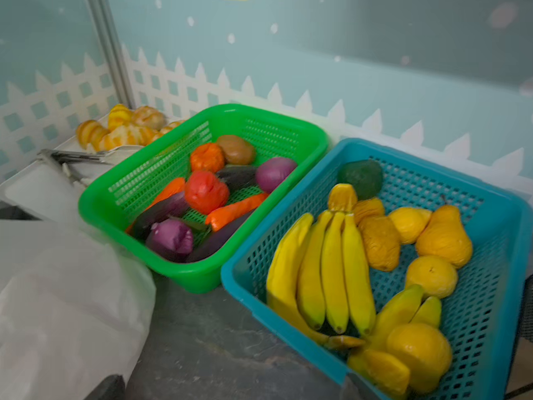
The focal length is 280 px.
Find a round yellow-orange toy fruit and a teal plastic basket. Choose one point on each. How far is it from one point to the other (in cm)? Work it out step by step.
Round yellow-orange toy fruit: pixel (431, 275), depth: about 36.4 cm
Teal plastic basket: pixel (516, 255), depth: about 31.6 cm
Difference across the image: about 6.9 cm
Depth difference = 36.4 - 31.6 = 4.8 cm
Straight-line distance = sqrt(difference across the image^2 + depth difference^2) = sqrt(6.9^2 + 4.8^2) = 8.4 cm
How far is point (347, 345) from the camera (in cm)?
31.7
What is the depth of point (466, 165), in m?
0.406
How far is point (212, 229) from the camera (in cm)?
43.7
